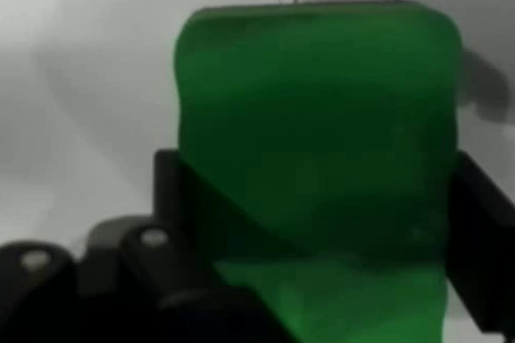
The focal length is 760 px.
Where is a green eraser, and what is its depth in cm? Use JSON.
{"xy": [318, 80], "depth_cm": 14.8}
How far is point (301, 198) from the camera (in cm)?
14.9
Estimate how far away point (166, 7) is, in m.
0.23
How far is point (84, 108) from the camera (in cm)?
24.6
